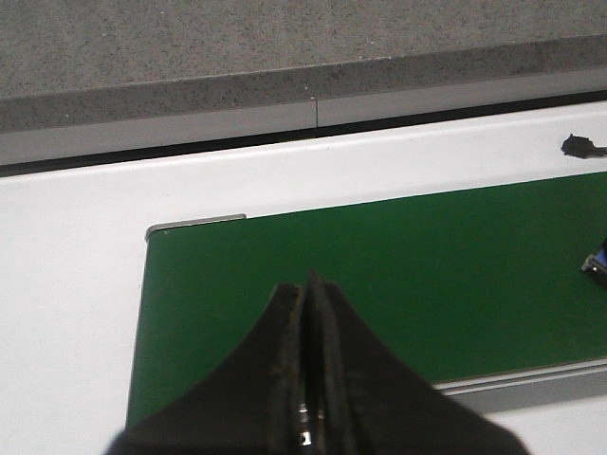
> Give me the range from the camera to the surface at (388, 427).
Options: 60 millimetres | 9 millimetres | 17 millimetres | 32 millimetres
60 millimetres
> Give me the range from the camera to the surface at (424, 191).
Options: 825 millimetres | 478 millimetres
478 millimetres
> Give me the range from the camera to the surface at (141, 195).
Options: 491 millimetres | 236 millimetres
491 millimetres
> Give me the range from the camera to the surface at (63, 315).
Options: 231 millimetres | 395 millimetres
395 millimetres
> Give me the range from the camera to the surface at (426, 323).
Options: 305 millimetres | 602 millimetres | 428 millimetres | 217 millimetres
305 millimetres
